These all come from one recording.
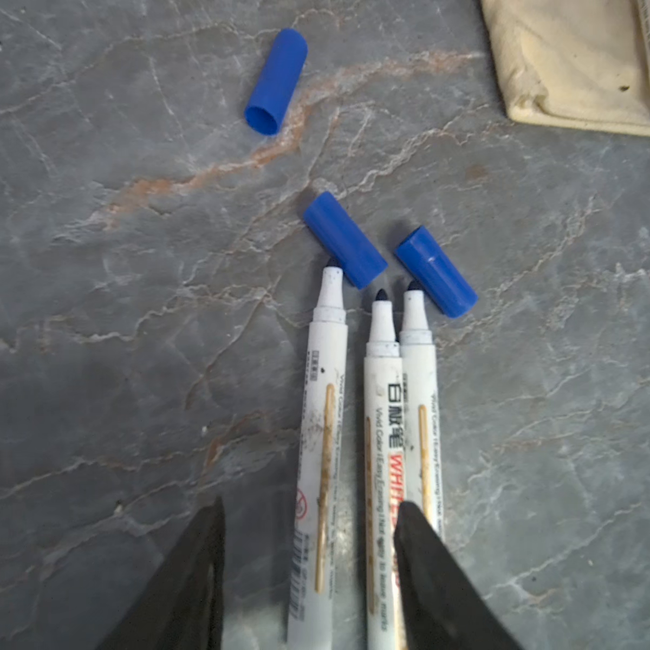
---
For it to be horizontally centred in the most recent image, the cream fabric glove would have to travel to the left.
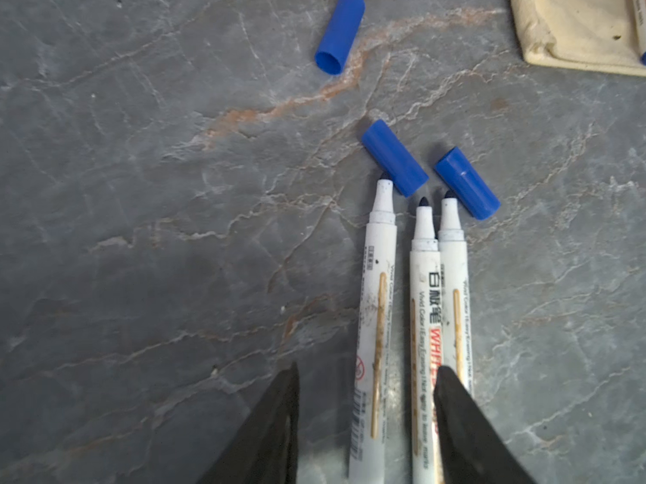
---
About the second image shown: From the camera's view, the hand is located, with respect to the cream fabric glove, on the left.
